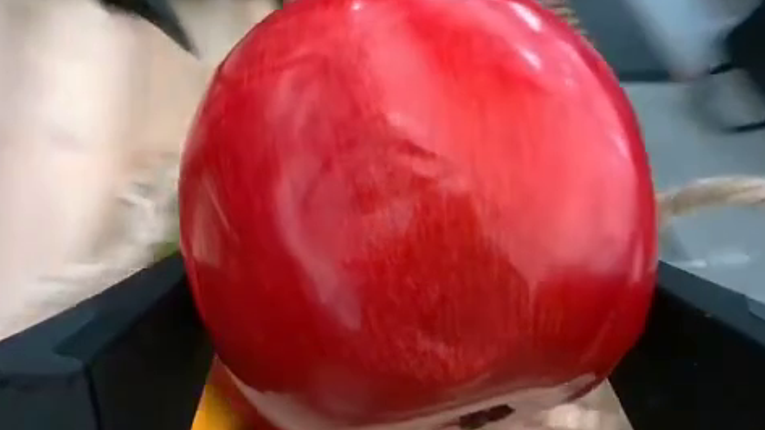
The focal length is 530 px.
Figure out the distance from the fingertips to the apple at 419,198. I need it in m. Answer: 0.045 m.
